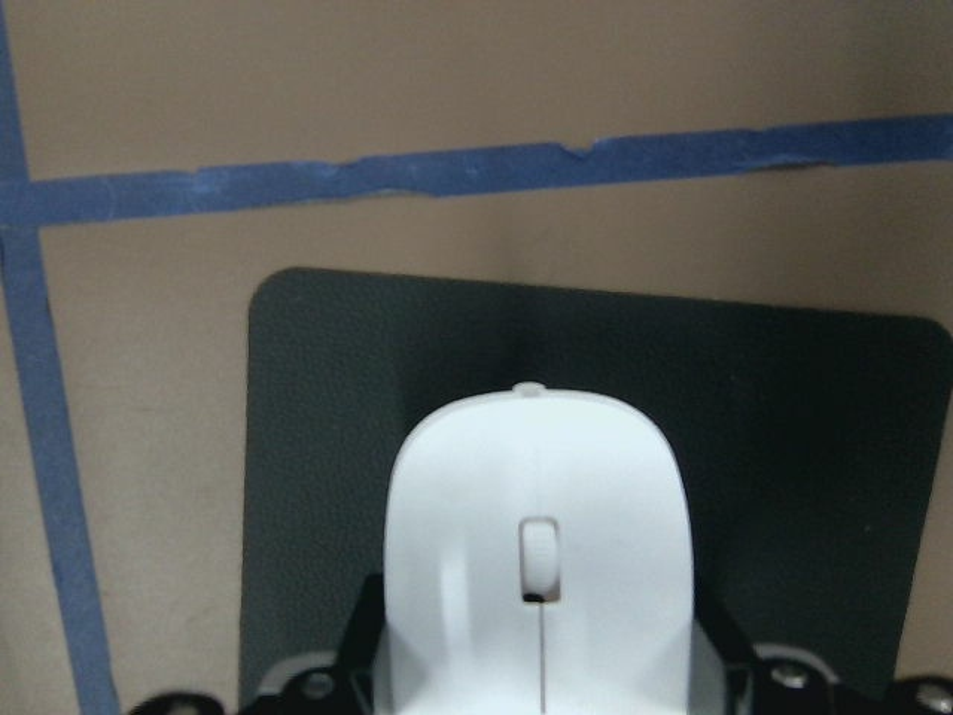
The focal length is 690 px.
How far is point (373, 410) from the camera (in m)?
0.159
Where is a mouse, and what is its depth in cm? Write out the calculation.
Pixel: (538, 529)
Opposite edges: (384, 548), (691, 548)
Size in pixels = 691 − 384 = 307 px
True size ≈ 5.9 cm
Distance from the camera = focal length × true size ÷ size in pixels = 690 × 5.9 ÷ 307 = 13.3 cm
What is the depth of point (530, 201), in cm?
15.4
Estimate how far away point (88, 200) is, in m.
0.151
